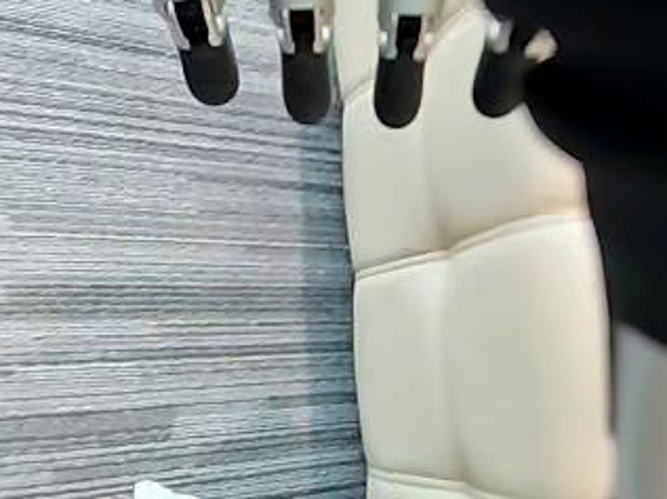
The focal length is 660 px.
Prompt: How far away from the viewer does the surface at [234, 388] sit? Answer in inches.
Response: 27.9 inches

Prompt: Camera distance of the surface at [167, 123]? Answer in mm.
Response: 727 millimeters

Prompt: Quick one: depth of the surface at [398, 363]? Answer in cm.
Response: 63.4 centimeters

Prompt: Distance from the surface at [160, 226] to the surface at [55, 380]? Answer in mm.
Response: 174 millimeters

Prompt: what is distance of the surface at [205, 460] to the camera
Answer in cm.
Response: 68.7 centimeters

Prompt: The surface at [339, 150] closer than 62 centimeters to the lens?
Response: No

